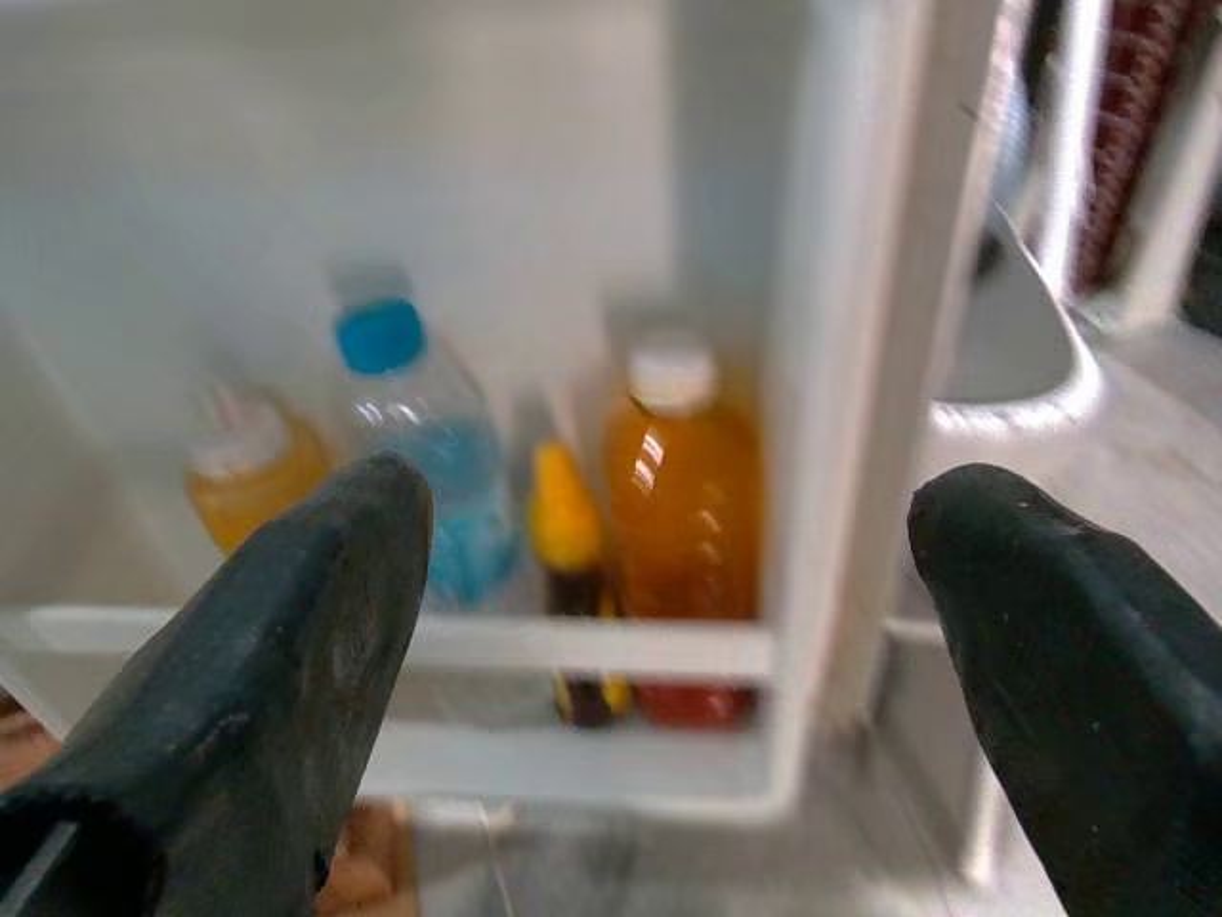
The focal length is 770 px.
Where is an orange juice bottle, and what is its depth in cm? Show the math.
Location: (256, 459)
Edge pixels: (190, 493), (292, 416)
Span in pixels = sqrt((292 - 190)^2 + (493 - 416)^2) = 128 px
True span: about 4.8 cm
Depth = focal length * true span / span in pixels = 770 * 4.8 / 128 = 28.9 cm
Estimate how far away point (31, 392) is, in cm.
32.3
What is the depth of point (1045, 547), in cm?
7.5
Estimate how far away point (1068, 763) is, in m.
0.070
